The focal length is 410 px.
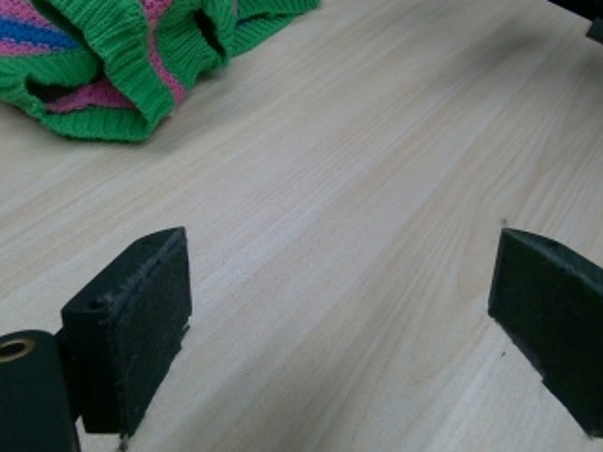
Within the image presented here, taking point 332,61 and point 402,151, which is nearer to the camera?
point 402,151

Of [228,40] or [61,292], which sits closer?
[61,292]

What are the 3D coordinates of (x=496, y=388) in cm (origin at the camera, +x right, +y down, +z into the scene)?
(7.0, 5.8, 14.5)

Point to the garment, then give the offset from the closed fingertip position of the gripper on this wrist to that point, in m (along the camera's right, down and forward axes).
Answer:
[104,57], offset (-0.086, -0.072, 0.043)

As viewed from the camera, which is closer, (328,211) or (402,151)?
(328,211)

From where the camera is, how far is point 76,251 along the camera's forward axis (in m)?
0.149

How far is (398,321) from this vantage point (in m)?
0.154

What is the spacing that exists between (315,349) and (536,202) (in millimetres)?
143

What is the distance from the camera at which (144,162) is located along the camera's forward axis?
0.588ft

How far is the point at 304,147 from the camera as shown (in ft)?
0.662

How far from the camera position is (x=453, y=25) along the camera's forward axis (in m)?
0.311

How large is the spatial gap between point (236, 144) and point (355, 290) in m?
0.090

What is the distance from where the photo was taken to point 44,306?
0.136 metres

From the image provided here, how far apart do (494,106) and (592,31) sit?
0.189 m

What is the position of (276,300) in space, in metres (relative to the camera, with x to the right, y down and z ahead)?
(-0.009, 0.027, 0.151)

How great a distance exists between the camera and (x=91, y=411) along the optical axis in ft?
0.223

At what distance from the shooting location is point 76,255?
0.487ft

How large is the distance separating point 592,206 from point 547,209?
0.030 meters
